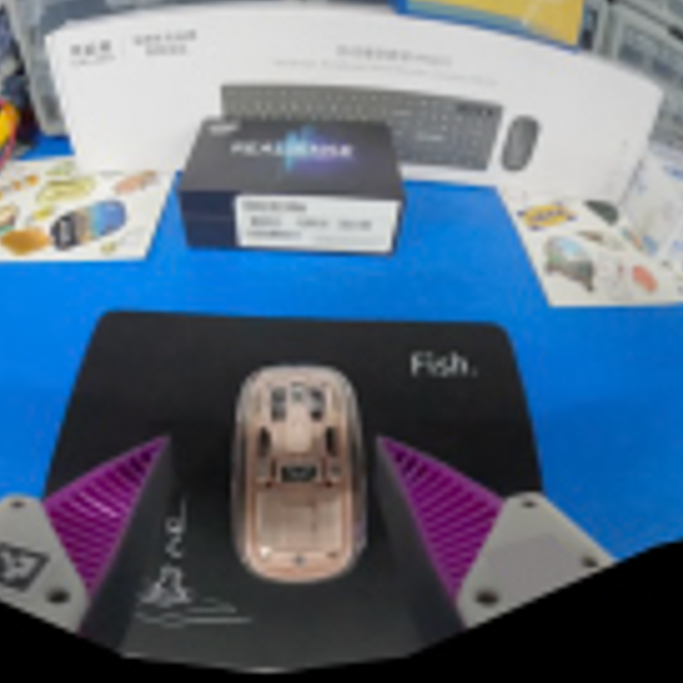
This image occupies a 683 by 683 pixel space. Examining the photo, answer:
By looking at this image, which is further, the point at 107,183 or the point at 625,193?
the point at 625,193

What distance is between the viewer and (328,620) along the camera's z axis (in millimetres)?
172

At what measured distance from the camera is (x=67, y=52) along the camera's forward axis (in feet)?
0.766

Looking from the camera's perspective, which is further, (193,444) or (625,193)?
(625,193)

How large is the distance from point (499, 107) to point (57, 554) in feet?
1.227

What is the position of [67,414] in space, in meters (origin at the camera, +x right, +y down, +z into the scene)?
(-0.150, 0.047, 0.211)

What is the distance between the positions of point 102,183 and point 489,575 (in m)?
0.392

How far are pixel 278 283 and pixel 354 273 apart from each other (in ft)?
0.168

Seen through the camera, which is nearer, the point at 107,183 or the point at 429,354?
the point at 429,354

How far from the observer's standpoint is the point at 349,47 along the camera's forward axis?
259 mm

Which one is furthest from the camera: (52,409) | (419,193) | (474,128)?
(419,193)

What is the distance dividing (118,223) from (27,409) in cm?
16.4

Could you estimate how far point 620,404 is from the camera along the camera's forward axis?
25.1 cm

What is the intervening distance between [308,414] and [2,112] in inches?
16.45

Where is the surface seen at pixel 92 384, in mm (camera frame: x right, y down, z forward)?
(-140, 29, 223)

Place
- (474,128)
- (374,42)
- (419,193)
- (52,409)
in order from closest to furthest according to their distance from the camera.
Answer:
(52,409)
(374,42)
(474,128)
(419,193)

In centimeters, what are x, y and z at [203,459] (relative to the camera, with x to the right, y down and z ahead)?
(-6.7, 6.2, 21.0)

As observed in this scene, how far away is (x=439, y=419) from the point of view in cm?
23.7

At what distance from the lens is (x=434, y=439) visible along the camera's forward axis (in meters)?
0.230

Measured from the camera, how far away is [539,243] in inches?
12.98

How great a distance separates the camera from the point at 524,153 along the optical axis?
33.4cm

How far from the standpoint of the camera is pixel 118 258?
0.922ft

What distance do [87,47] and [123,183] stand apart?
0.126 m
